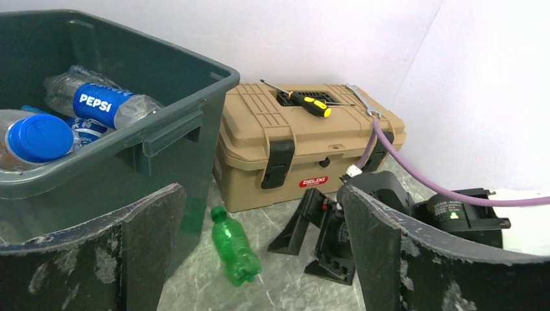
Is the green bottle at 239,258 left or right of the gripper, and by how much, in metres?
0.053 m left
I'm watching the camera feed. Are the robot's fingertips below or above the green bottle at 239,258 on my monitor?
above
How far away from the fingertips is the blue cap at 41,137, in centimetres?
approximately 14.9 cm
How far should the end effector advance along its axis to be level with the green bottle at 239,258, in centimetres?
approximately 8.2 cm
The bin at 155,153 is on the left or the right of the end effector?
left
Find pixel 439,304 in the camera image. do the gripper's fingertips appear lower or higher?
higher
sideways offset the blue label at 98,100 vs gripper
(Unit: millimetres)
236 mm left
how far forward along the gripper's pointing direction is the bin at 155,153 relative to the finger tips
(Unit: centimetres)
approximately 7.9 cm
